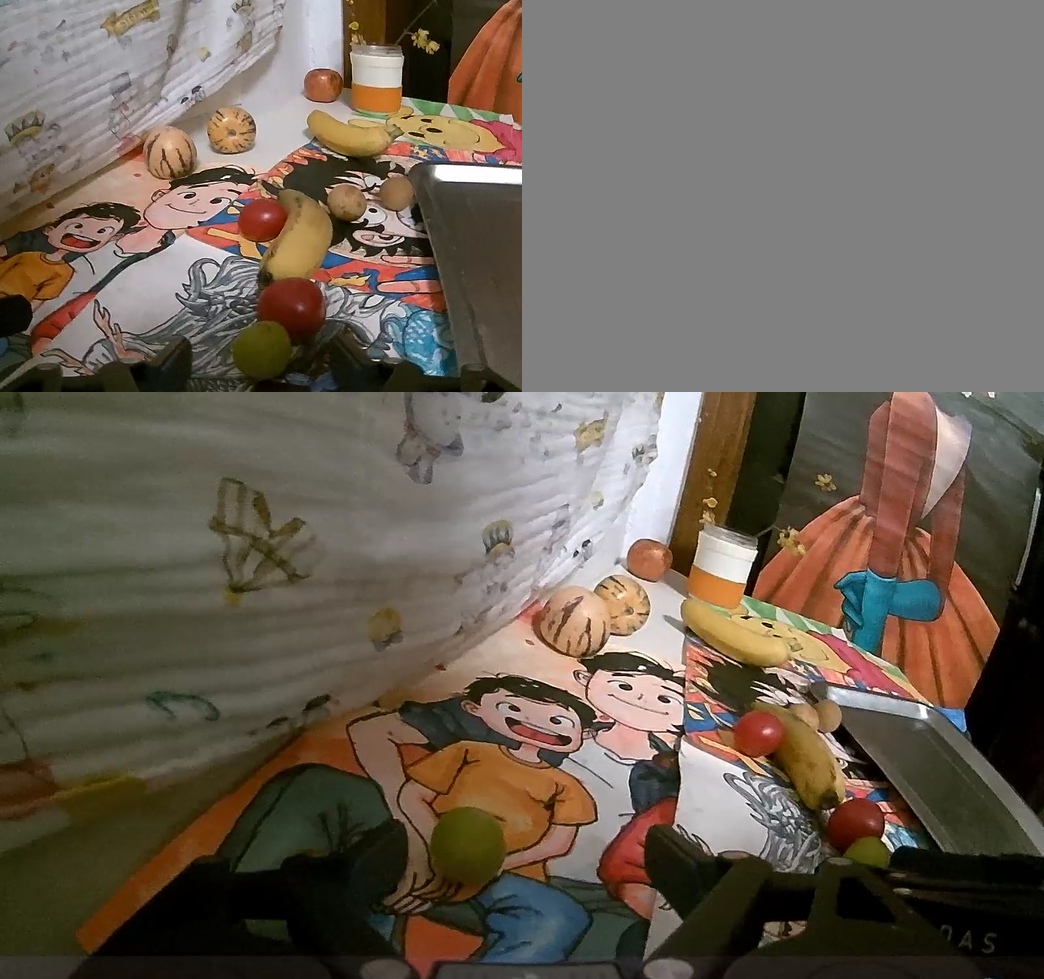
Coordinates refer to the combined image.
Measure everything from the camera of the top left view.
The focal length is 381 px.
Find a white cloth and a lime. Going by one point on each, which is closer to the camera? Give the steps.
White cloth: pixel (64, 21), depth ≈ 22.8 cm
Lime: pixel (261, 349), depth ≈ 15.3 cm
Comparison: 15.3 < 22.8
Closer to the camera: lime
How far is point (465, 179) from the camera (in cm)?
32.1
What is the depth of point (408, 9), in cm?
64.6
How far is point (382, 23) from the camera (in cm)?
53.3
